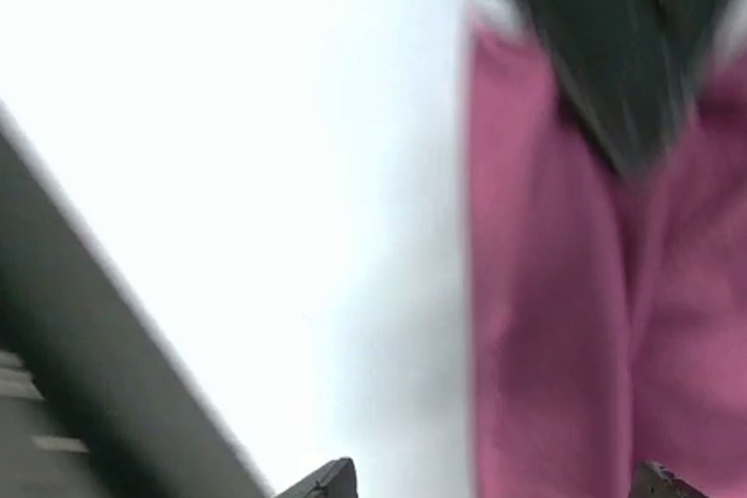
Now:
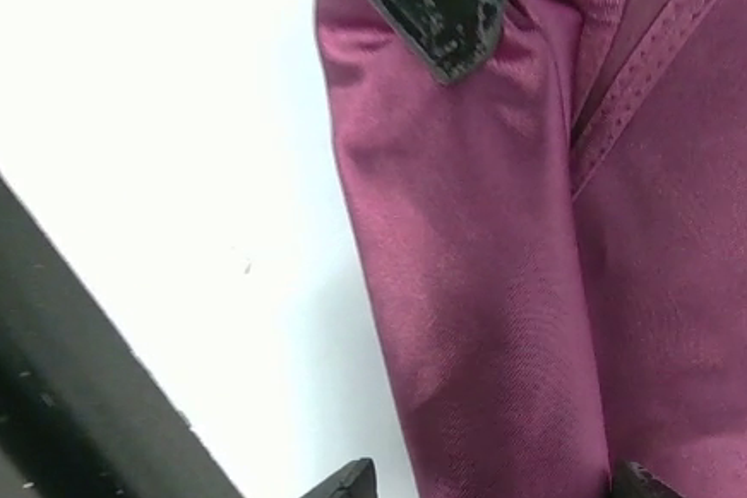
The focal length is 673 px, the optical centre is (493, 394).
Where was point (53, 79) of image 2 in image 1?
[131, 156]
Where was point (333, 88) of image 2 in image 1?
moved
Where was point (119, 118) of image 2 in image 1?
[185, 188]
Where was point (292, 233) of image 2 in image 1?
[332, 286]
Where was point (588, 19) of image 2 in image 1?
moved
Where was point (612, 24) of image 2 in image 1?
moved
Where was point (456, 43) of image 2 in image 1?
moved
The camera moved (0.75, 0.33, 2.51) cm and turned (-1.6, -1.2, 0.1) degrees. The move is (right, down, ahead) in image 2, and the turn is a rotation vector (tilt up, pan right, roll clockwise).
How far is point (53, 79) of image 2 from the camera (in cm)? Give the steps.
In image 1: (131, 156)
Lens distortion: small
With the camera's turn undone = (131, 156) rotated by (1.6, 1.2, -0.1) degrees = (145, 138)
Disparity in x = 145 − 53 = 92 px
Pixels from centre = 145 − 493 = -348 px
Depth = (focal length × move right − pixels from centre × move ahead) / disparity = (673 × 0.75 − (-348) × 2.51) / 92 = (504.75 − (-873.48)) / 92 = 1378.23 / 92 = 15.0 cm
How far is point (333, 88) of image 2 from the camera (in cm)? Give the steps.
In image 1: it moved, so can't triangulate
Estimated depth ≈ 14.1 cm
